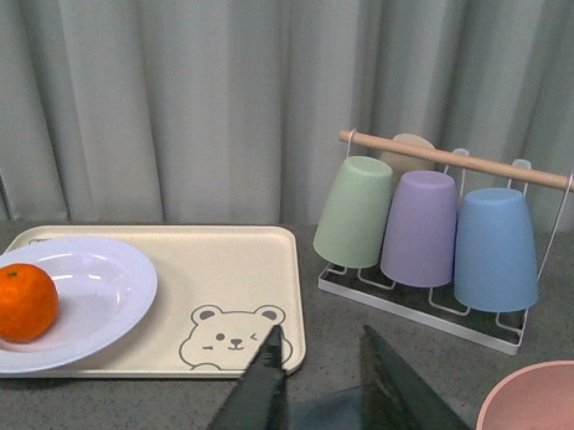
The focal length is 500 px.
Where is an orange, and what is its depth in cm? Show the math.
Location: (16, 300)
Edges: (17, 263), (17, 341)
Apparent span = 341 - 263 = 78 px
True span ≈ 8.1 cm
Distance = focal length × true span / apparent span = 500 × 8.1 / 78 = 51.9 cm
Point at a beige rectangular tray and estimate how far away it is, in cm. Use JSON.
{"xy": [232, 276], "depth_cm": 63.8}
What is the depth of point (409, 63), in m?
0.656
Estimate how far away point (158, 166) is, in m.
0.722
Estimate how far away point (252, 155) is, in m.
0.699
